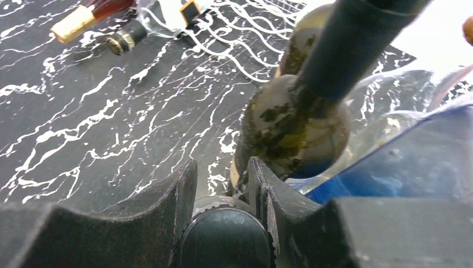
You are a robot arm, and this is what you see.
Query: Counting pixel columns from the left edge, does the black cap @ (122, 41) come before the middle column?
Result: yes
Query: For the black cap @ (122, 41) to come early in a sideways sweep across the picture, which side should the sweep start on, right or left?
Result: left
